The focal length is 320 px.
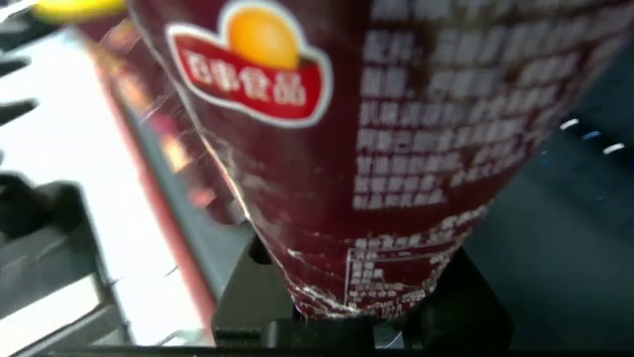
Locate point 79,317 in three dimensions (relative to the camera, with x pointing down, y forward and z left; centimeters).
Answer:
(17.7, 40.8, 29.9)

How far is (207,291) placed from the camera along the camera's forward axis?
0.257 meters

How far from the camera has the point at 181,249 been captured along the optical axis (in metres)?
0.280

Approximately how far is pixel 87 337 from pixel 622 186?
0.594m

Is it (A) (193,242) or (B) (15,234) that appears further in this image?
(B) (15,234)

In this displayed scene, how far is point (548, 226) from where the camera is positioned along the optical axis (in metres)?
0.266

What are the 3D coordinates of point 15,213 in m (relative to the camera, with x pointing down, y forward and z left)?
(0.049, 0.450, 0.420)

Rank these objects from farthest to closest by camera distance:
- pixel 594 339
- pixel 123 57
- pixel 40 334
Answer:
pixel 40 334 > pixel 594 339 > pixel 123 57

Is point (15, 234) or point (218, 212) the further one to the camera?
point (15, 234)

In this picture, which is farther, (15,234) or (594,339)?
(15,234)

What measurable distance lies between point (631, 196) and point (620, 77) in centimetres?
9.7

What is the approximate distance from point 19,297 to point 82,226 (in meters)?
0.113

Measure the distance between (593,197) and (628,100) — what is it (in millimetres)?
82

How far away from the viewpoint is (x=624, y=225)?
25.5 cm

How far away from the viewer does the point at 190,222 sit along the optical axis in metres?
0.292

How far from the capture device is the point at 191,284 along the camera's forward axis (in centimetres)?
26.2

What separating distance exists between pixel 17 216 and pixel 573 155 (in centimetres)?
67.4

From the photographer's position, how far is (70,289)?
43.1cm

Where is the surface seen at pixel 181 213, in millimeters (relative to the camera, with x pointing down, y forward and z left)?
(32, 299, 124)

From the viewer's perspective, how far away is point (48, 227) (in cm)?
48.4

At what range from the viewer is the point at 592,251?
0.251 meters

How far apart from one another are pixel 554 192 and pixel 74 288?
570 millimetres

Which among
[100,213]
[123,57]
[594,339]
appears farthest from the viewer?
[100,213]
